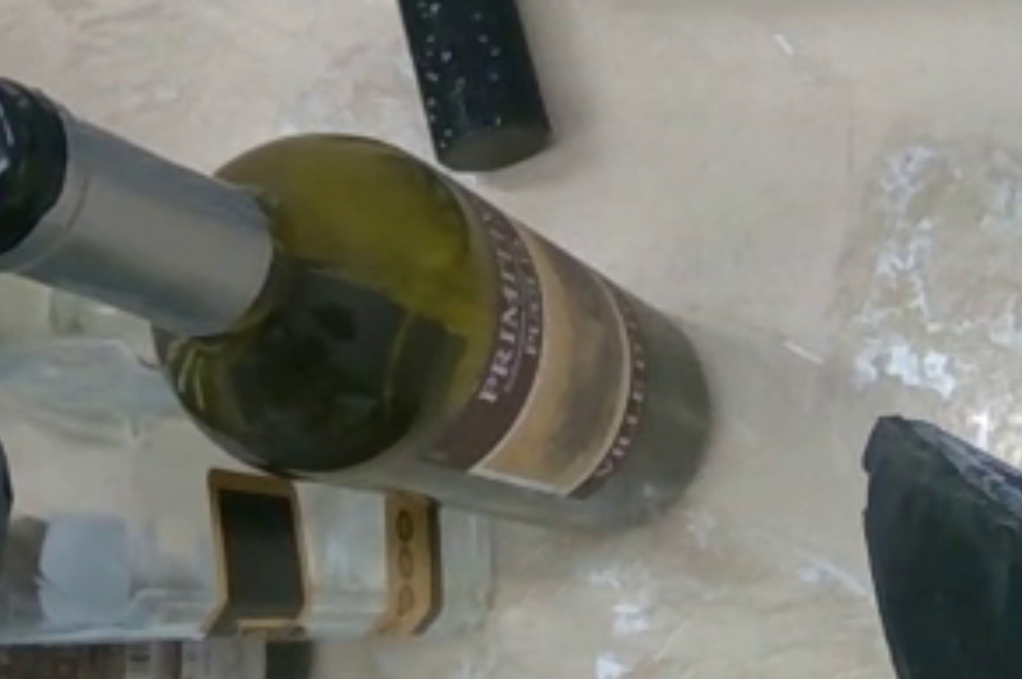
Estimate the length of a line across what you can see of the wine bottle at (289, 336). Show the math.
True size ≈ 6.8 cm
Opposite edges: (264, 468), (327, 138)
Apparent size = √((327 − 264)² + (468 − 138)²) = 336 px
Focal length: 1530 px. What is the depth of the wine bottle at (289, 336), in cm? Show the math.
Distance = focal length × true size / apparent size = 1530 × 6.8 / 336 = 31.0 cm
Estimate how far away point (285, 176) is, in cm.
30.8
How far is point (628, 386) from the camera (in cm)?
38.4
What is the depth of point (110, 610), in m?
0.326
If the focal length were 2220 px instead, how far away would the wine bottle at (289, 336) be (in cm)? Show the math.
Distance = focal length × true size / apparent size = 2220 × 6.8 / 336 = 44.9 cm
